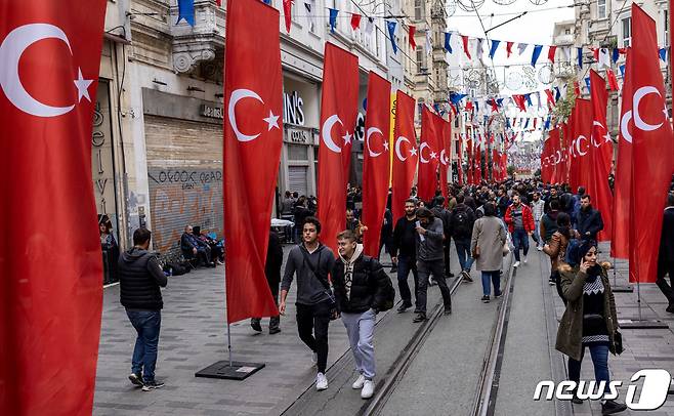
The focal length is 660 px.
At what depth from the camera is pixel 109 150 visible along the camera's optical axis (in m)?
15.5

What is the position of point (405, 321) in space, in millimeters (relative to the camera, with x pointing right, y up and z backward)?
(1069, -1777, -10406)

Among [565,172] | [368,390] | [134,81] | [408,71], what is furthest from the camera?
[408,71]

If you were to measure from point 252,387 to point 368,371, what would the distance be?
1310 millimetres

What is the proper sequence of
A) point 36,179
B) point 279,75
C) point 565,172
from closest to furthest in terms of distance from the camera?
point 36,179 < point 279,75 < point 565,172

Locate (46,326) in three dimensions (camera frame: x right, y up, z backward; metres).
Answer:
(-1.48, -0.60, -3.39)

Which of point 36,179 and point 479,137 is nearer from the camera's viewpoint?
point 36,179

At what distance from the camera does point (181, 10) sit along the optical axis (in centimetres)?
1612

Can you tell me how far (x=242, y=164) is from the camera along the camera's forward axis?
25.1 feet

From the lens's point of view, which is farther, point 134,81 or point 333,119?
point 134,81

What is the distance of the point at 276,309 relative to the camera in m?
8.05

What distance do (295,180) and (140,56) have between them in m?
11.8

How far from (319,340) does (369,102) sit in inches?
239

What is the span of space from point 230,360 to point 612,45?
107ft

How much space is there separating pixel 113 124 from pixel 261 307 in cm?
919

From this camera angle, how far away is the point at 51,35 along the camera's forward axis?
3393mm

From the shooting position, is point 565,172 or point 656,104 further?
point 565,172

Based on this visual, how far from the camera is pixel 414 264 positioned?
1138cm

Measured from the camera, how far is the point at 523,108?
34.7 meters

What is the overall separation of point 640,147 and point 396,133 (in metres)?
6.40

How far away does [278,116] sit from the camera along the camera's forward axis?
8164 millimetres

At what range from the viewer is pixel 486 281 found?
11.8m

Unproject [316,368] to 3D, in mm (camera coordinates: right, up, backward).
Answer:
(-248, -1894, -7832)
